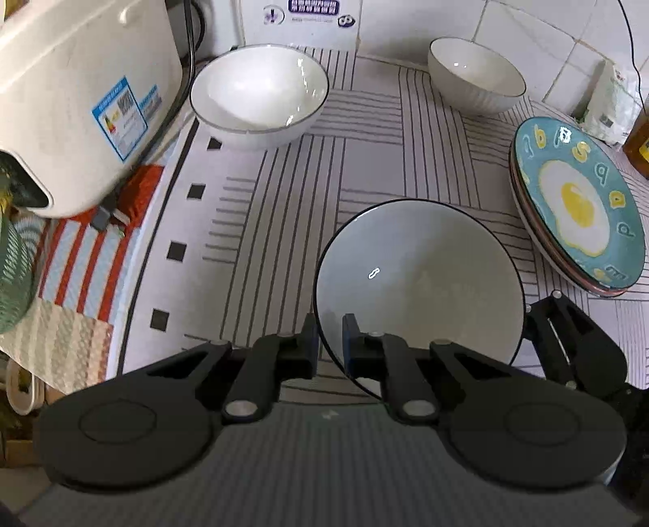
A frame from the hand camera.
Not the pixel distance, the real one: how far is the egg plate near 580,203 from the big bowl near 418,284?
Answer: ~22.0 cm.
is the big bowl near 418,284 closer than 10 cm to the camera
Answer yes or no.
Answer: No.
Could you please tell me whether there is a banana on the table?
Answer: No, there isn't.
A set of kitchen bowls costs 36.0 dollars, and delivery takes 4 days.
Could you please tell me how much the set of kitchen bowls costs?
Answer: 36.0 dollars
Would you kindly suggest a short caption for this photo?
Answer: Robot gripper over a kitchen table
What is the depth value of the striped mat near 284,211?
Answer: ~23.8 cm.
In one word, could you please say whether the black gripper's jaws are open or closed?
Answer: Open
